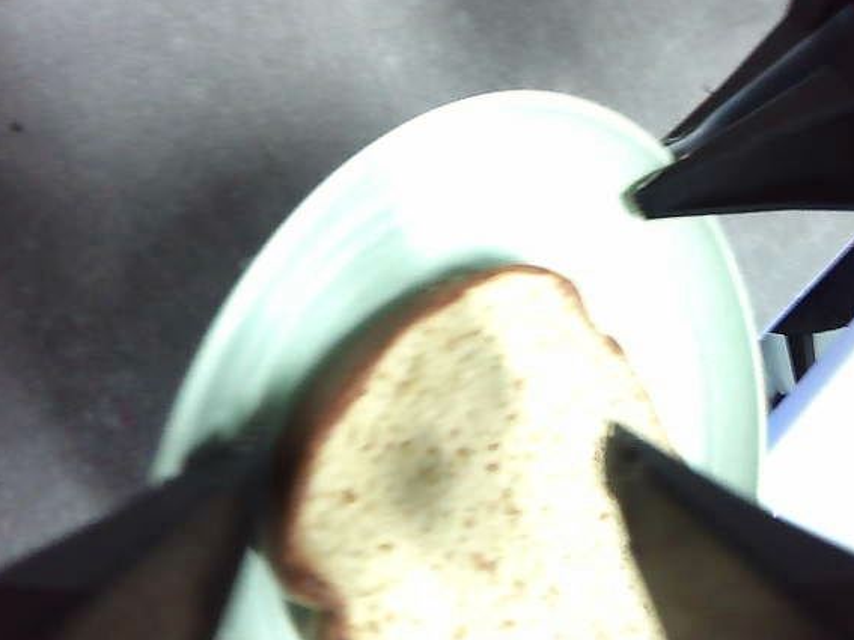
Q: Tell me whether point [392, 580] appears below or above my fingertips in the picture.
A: below
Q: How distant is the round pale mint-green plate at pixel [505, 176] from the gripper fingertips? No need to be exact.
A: 6 centimeters
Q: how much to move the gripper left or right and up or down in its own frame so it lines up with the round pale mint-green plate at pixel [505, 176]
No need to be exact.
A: 2 centimeters to the right, 5 centimeters up
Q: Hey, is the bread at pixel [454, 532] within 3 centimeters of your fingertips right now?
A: yes
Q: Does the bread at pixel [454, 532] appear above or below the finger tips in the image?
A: below
